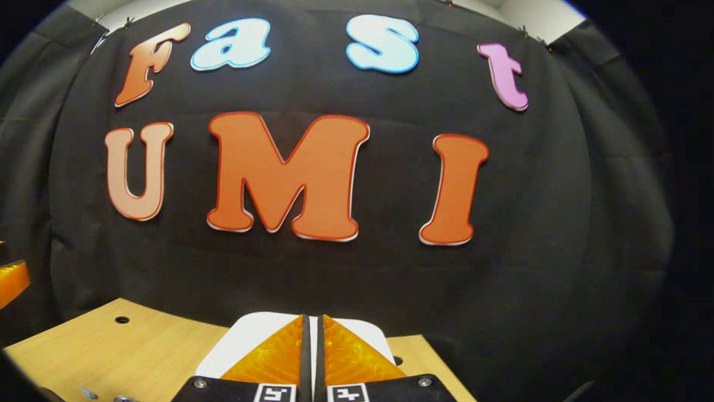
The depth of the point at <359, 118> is 47.4 centimetres.
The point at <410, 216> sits 52.6 centimetres from the camera.
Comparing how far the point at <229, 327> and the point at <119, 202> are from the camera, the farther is the point at <229, 327>.
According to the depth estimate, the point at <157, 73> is 38.9 centimetres from the camera.
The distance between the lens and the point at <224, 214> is 47.6 centimetres.
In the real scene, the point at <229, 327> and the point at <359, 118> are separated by 73.5 centimetres, point to point.
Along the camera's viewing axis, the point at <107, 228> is 44.2 centimetres out.
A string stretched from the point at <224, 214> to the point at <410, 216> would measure 40.9 centimetres.
